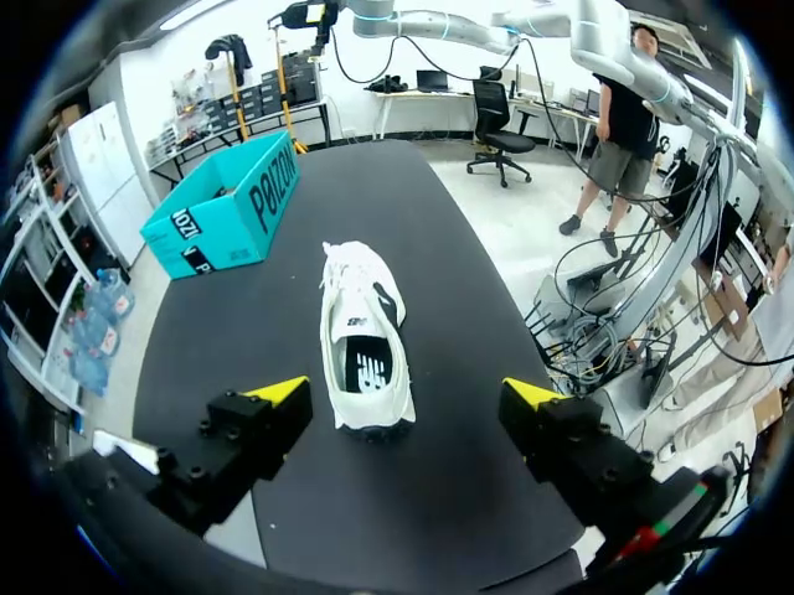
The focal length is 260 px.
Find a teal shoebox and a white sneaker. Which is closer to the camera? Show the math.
Teal shoebox: at (205, 229), depth: about 36.9 cm
White sneaker: at (365, 366), depth: about 28.7 cm
Comparison: 28.7 < 36.9
Closer: white sneaker
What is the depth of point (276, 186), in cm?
52.4
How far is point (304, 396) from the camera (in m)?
0.10
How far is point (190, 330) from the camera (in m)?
0.36
